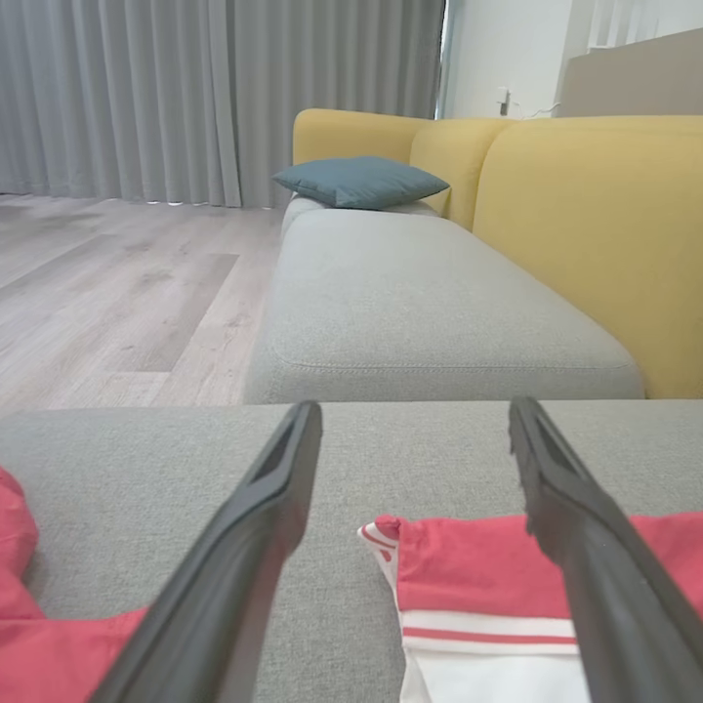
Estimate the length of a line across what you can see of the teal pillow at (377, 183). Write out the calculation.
Physical size ~ 62.5 cm
Edges: (277, 183), (446, 183)
Size in the image = 446 - 277 = 169 px
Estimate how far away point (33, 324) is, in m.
1.375
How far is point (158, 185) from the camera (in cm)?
329.1
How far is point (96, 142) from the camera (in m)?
3.100
